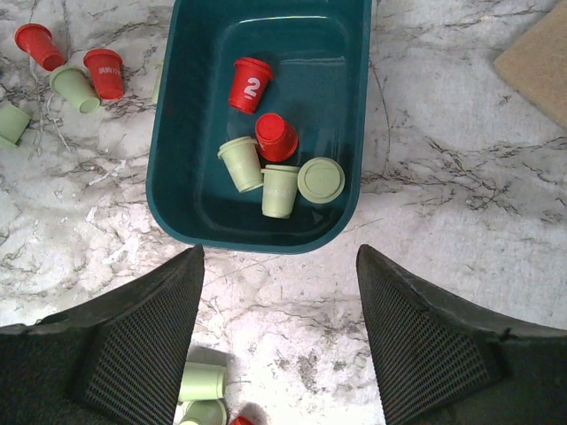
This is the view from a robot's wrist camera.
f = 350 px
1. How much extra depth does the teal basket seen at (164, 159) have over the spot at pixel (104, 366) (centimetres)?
About 21.7 centimeters
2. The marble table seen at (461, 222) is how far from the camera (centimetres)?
About 28.6 centimeters
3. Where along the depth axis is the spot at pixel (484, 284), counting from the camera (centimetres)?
About 27.6 centimeters
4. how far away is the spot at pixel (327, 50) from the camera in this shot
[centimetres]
About 32.6 centimeters
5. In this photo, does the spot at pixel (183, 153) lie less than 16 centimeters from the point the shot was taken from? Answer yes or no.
No
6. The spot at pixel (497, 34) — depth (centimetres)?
About 30.3 centimeters
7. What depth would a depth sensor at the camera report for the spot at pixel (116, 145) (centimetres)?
About 36.0 centimeters
